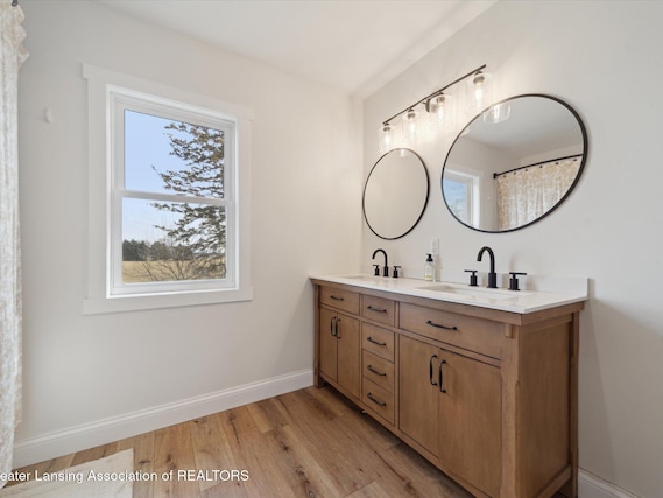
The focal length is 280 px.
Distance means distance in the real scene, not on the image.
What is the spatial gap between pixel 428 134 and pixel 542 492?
2.11 m

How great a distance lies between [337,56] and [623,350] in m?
2.48

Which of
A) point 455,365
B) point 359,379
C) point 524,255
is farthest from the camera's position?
point 359,379

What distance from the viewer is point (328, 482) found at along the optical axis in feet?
4.58

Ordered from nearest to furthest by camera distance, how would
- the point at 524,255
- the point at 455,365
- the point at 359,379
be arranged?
the point at 455,365
the point at 524,255
the point at 359,379

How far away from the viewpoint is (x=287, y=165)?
2314 millimetres

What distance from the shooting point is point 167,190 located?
1.91 meters

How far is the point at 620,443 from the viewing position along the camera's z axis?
4.22 feet

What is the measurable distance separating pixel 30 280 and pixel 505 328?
2355mm

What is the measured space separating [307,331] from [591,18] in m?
2.55

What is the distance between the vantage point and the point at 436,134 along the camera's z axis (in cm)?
207

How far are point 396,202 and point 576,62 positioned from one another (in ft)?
4.17

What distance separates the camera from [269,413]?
198 centimetres

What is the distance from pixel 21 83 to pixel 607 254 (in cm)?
308

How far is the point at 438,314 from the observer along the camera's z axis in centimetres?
140

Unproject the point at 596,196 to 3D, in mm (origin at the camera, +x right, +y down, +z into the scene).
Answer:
(1239, -247, 1364)

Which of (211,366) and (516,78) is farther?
(211,366)

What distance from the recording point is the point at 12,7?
1.20 meters

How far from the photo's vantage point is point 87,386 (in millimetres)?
1594

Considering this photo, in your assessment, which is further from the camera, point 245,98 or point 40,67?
point 245,98

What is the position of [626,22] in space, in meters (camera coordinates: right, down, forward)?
(1.30, -1.00, 1.29)

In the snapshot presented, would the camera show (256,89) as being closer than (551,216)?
No

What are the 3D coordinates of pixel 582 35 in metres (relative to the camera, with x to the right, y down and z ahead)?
(1.21, -1.04, 1.41)
